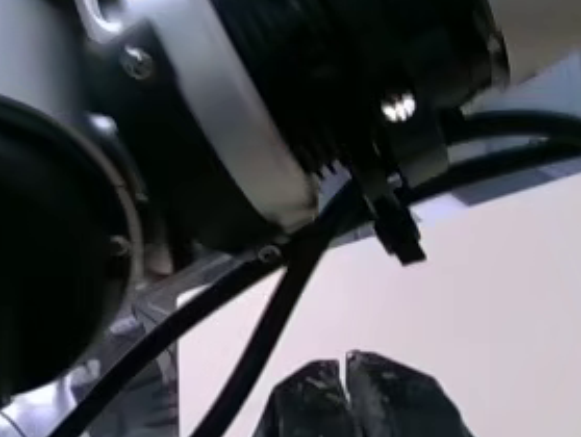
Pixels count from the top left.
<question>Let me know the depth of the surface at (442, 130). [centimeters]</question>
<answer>16.3</answer>
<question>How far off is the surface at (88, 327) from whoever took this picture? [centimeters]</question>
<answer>15.0</answer>
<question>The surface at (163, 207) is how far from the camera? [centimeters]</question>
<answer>15.8</answer>
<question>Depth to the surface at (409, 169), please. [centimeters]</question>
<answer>16.0</answer>
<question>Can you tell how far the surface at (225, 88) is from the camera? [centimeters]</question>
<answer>14.5</answer>
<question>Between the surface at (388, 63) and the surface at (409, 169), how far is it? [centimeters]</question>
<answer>2.2</answer>
